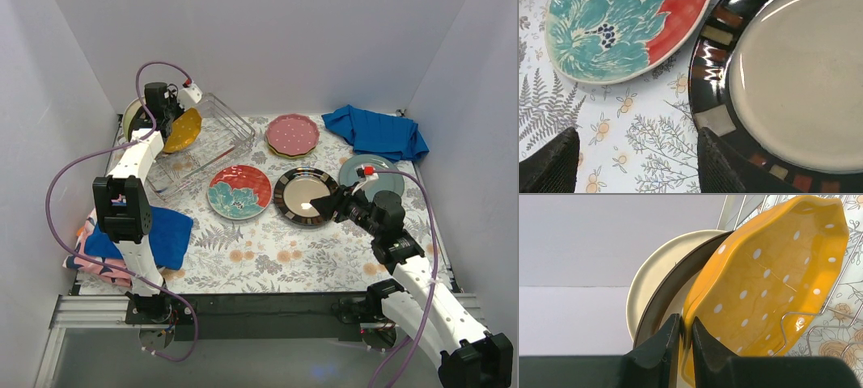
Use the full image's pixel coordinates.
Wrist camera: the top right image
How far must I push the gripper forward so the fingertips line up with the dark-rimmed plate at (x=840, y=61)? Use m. ~0.124 m.
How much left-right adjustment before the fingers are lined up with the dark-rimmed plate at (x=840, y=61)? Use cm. Right 15.2 cm.
